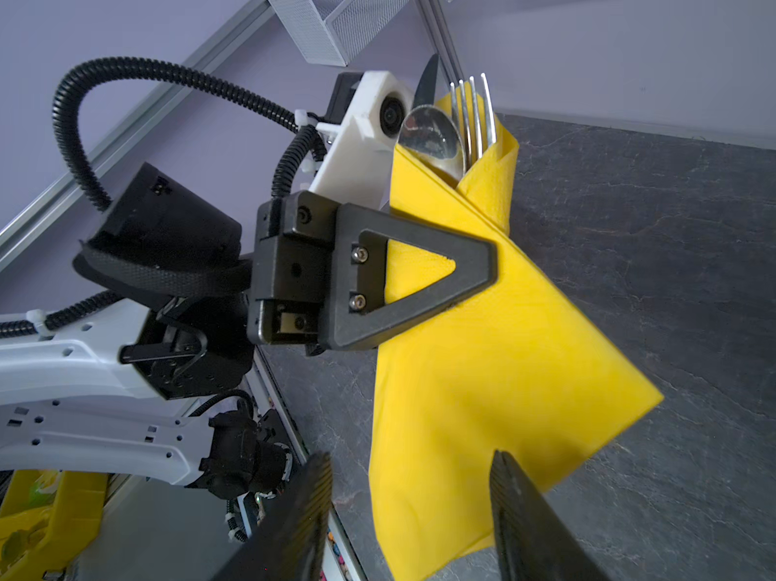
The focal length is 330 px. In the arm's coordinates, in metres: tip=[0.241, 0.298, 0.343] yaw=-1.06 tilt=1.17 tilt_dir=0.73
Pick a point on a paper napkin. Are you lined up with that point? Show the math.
Paper napkin: pixel (484, 386)
Where the gripper would land if lowered vertically: (453, 487)
Offset right in the image ≈ 0.019 m
Offset up in the image ≈ 0.028 m
Image right, in the arm's axes = (cos(yaw), sin(yaw)) = (cos(-1.06), sin(-1.06)) = (0.489, -0.872)
Image up, in the arm's axes = (-sin(yaw), cos(yaw)) = (0.872, 0.489)
Move = offset right × image right + offset up × image up = 0.019 × (0.489, -0.872) + 0.028 × (0.872, 0.489) = (0.034, -0.003) m
New position = tip + move = (0.241, 0.298) + (0.034, -0.003) = (0.275, 0.295) m
Length of the move = √(0.034² + (-0.003)²) = 0.034 m
Lined up (within 0.02 m)? 0.034 ≥ 0.02, so no
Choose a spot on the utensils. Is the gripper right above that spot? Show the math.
Utensils: pixel (468, 127)
Where the gripper would land if lowered vertically: (453, 487)
Offset right in the image ≈ 0.037 m
Offset up in the image ≈ 0.120 m
Image right, in the arm's axes = (cos(yaw), sin(yaw)) = (cos(-1.06), sin(-1.06)) = (0.489, -0.872)
Image up, in the arm's axes = (-sin(yaw), cos(yaw)) = (0.872, 0.489)
Move = offset right × image right + offset up × image up = 0.037 × (0.489, -0.872) + 0.120 × (0.872, 0.489) = (0.123, 0.026) m
New position = tip + move = (0.241, 0.298) + (0.123, 0.026) = (0.364, 0.324) m
Length of the move = √(0.123² + 0.026²) = 0.126 m
Lined up (within 0.02 m)? 0.126 ≥ 0.02, so no
